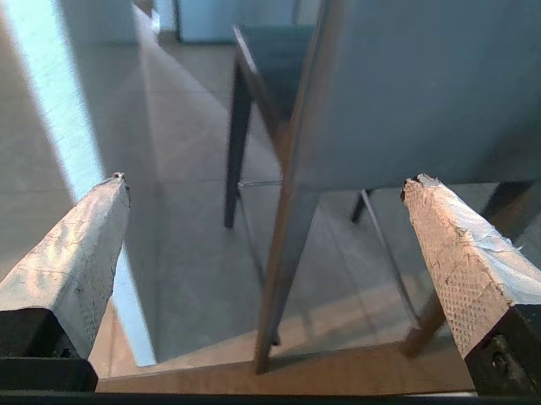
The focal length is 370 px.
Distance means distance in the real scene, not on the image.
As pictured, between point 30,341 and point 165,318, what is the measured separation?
83.3 cm

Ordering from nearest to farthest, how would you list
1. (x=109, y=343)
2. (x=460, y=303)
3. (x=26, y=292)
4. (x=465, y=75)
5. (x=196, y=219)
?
(x=26, y=292), (x=460, y=303), (x=465, y=75), (x=109, y=343), (x=196, y=219)

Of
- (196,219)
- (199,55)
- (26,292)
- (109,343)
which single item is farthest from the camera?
(199,55)

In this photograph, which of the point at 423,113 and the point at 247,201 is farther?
the point at 247,201

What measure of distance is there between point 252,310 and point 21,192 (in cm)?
79.6

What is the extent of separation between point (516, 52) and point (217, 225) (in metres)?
0.834

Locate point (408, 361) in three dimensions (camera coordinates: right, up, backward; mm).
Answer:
(308, -359, -846)

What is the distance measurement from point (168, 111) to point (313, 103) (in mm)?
1236

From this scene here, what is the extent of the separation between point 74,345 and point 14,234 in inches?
42.75

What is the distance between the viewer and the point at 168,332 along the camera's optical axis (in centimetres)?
81.1

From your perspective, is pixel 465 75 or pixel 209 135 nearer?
pixel 465 75

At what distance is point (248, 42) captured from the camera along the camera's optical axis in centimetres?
62.1

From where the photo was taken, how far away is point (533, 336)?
7.4cm

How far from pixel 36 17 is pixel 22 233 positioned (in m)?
0.884

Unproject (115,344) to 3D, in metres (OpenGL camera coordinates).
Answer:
(-0.342, -0.315, -0.773)

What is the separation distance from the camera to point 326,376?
79.5cm

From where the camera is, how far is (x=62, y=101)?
0.311m

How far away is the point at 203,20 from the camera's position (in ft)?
6.163

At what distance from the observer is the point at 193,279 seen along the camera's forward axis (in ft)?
3.015

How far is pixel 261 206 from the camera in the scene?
44.71 inches

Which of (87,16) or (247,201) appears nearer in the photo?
(87,16)

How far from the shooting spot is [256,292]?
923 millimetres

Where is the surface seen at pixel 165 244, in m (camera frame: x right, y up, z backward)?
(-0.290, -0.116, -0.985)
